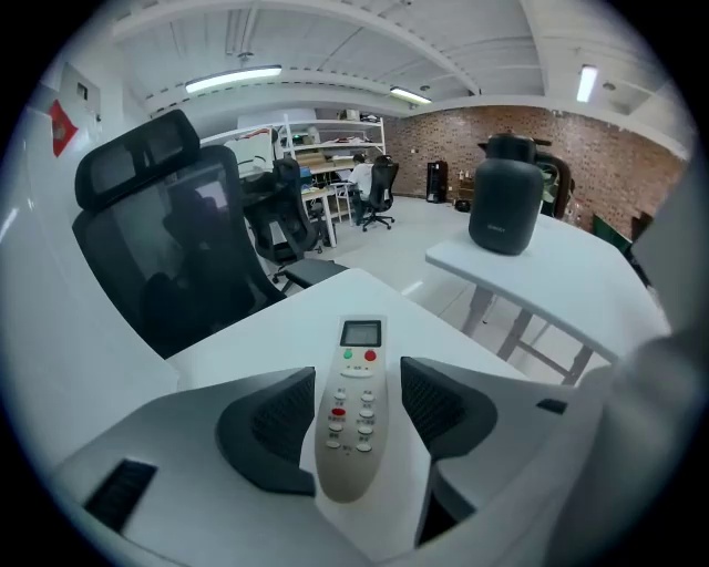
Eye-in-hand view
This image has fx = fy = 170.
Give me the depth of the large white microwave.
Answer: I can't spot any large white microwave.
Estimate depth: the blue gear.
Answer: This photo doesn't show any blue gear.
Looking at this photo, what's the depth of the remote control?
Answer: 0.077 meters
